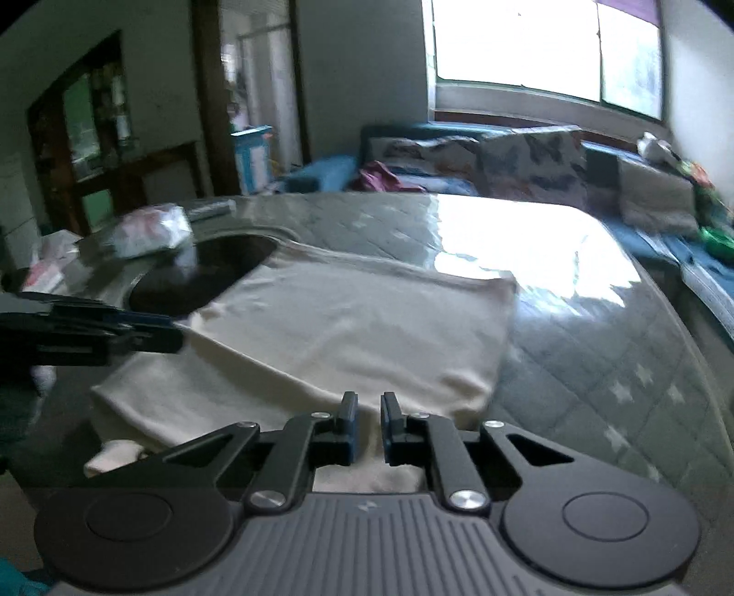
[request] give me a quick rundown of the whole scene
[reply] The gripper is over a grey table with a diamond pattern, and a cream cloth is spread on it. Behind the table there's a blue sofa with patterned cushions under a bright window. On the left there's a doorway, a dark wooden frame on the wall and some plastic-wrapped stuff on the table.
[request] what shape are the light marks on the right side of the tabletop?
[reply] They're star shaped.
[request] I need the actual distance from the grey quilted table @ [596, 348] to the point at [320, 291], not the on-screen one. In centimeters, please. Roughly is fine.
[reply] roughly 27 centimetres
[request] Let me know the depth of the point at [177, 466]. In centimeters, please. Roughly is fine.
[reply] roughly 6 centimetres
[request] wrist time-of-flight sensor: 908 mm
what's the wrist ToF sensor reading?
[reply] 908 mm
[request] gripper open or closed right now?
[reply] It's slightly open, with a narrow gap between the two fingertips.
